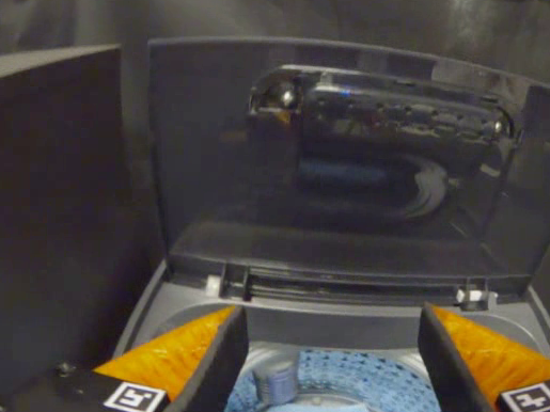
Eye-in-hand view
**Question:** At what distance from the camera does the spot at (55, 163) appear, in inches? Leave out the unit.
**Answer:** 7.6

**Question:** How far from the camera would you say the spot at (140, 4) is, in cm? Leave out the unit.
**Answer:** 37.1

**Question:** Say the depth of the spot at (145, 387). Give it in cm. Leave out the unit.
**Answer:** 8.9

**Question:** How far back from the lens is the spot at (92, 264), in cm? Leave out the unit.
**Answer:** 25.4

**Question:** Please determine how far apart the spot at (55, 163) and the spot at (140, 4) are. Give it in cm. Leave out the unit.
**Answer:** 32.8

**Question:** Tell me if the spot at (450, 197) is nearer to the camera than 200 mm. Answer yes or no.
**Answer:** No

